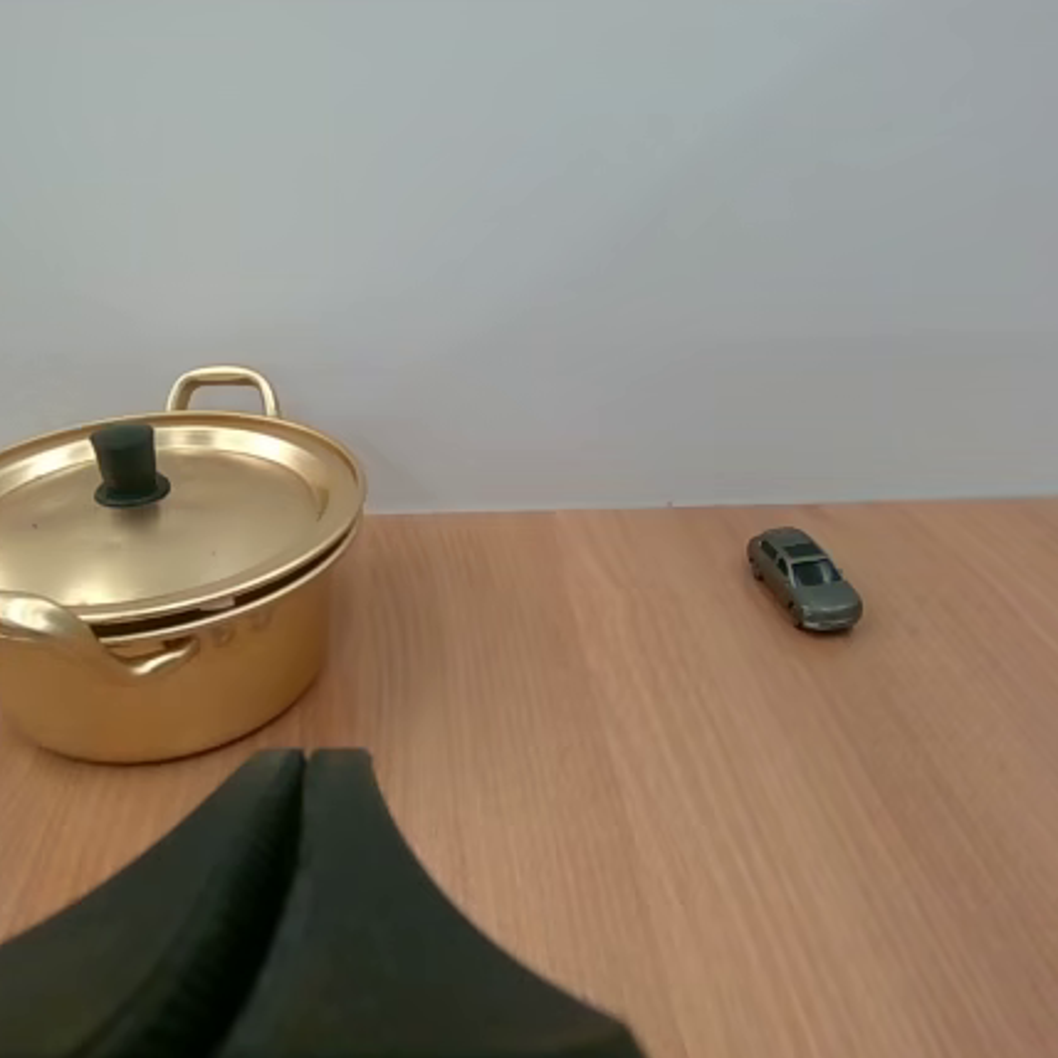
Of right or left, which half of the picture lacks the black knob? right
If the car and the black knob got mixed up and traded places, where would the car sit relative to the black knob afterward, left or right? left
Would choosing the lid be an error if the request was for whichever of the lid and the car is further right in the image? yes
If the image is split into two equal columns numbered 0 and 1 from the left, which holds the lid, column 0 or column 1? column 0
